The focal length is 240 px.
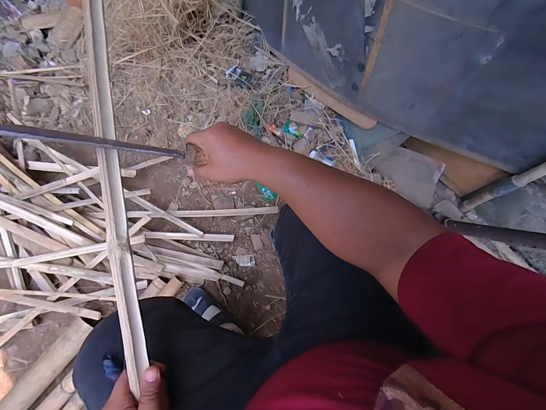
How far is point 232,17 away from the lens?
1.038 m

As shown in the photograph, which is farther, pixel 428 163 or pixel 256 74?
pixel 256 74

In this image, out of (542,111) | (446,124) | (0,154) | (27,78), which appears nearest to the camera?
(542,111)

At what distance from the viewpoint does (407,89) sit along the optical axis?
2.036 ft

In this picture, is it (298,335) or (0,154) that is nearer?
(298,335)

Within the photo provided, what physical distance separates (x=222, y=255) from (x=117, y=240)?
503mm

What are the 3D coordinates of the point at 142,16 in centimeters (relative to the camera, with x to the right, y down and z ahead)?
(-49.1, -70.8, 89.0)

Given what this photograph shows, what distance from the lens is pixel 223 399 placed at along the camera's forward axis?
0.340m

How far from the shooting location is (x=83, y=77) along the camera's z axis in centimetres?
105.0

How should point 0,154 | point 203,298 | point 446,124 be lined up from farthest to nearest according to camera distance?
point 0,154 > point 203,298 > point 446,124

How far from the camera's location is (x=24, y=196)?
786 millimetres

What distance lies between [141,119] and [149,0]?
42.8 centimetres

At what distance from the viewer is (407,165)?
78.1 centimetres

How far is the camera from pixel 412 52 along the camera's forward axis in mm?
561

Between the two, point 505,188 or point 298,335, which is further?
point 505,188

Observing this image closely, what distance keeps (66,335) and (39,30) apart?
1.421 m

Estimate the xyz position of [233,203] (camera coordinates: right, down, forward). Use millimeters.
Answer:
(-144, -5, 850)

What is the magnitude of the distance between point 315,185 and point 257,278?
553mm

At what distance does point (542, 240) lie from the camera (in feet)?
1.868

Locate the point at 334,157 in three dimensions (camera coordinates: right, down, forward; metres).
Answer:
(0.229, -0.177, 0.876)

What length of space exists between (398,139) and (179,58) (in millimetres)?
949

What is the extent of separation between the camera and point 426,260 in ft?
0.813

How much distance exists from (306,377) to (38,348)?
0.890m
